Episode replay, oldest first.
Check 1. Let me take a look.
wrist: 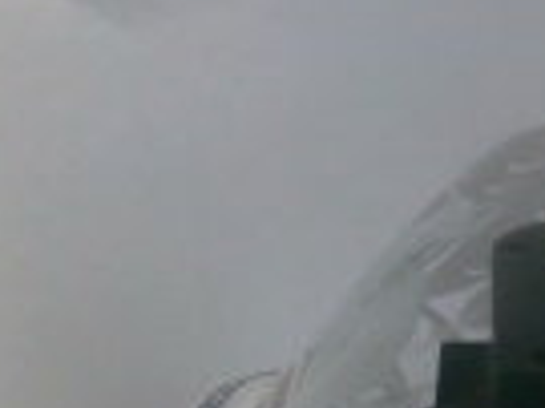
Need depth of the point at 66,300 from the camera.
Roughly 18.5cm.
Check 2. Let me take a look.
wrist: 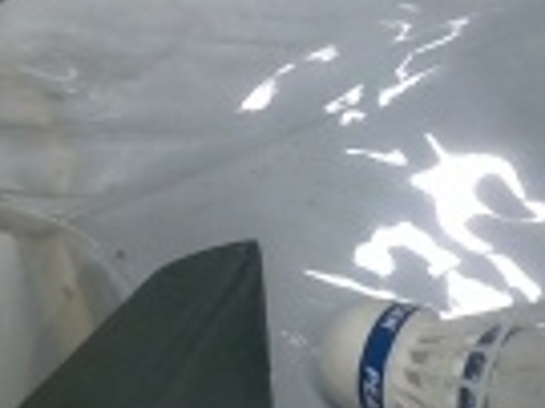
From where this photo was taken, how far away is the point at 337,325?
Roughly 18.6cm.
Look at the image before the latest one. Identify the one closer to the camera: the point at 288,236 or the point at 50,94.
The point at 288,236.
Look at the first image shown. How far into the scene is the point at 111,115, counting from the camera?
Roughly 21.9cm.
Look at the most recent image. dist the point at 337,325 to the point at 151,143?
Roughly 8.3cm.
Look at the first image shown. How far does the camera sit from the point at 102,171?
Roughly 20.7cm.
